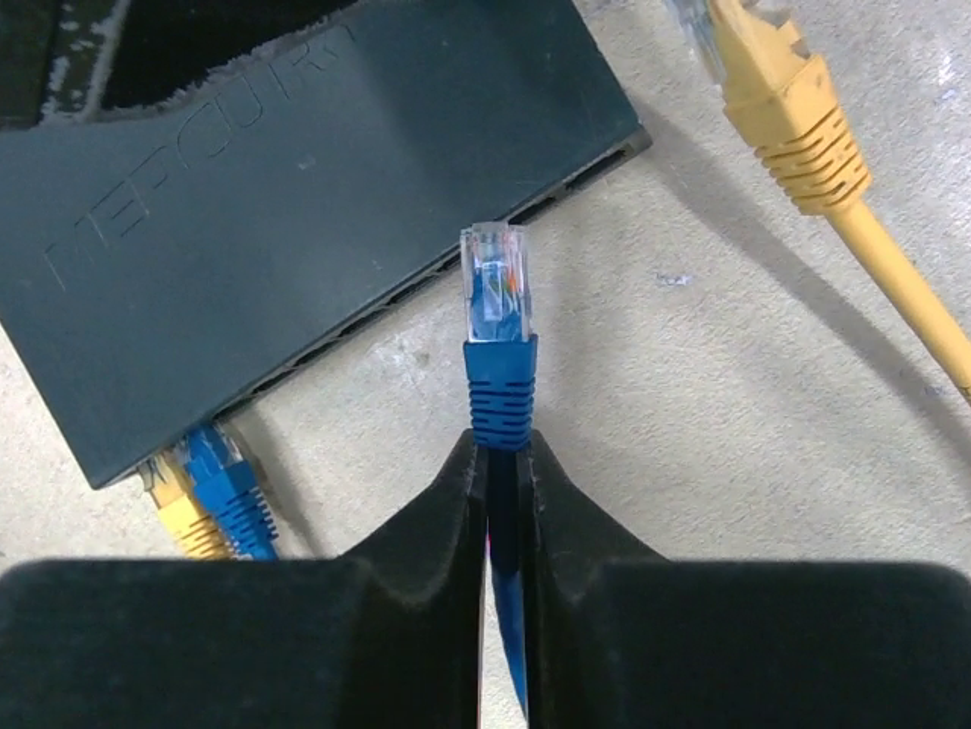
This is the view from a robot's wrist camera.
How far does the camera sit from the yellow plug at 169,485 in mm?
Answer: 168 mm
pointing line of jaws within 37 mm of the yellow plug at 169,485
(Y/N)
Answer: N
